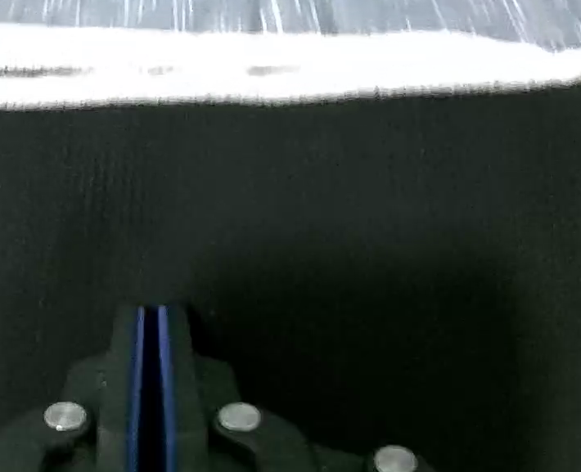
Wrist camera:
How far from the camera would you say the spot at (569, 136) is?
about 14.1 cm
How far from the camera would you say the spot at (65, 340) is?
about 11.1 cm
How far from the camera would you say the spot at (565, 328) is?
about 12.6 cm
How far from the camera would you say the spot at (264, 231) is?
about 12.4 cm
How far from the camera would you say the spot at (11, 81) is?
about 12.5 cm
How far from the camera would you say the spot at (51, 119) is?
about 12.5 cm
